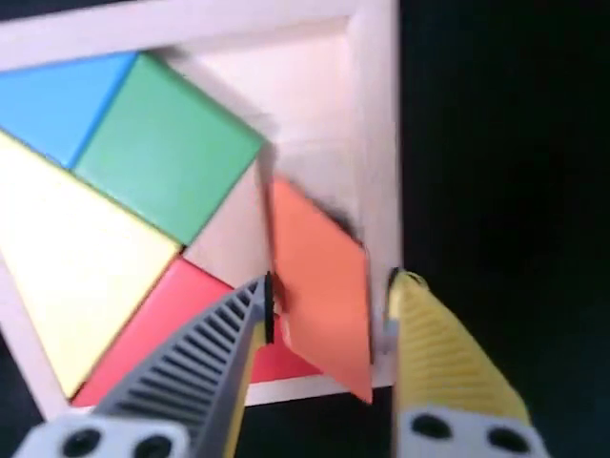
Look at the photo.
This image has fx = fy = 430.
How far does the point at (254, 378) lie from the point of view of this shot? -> Somewhere near 14.2cm.
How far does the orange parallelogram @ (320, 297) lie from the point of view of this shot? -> Somewhere near 12.5cm.
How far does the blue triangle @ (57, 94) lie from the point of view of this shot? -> Somewhere near 10.6cm.
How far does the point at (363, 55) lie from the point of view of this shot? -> Somewhere near 10.6cm.
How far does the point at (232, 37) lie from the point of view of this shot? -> Somewhere near 10.5cm.
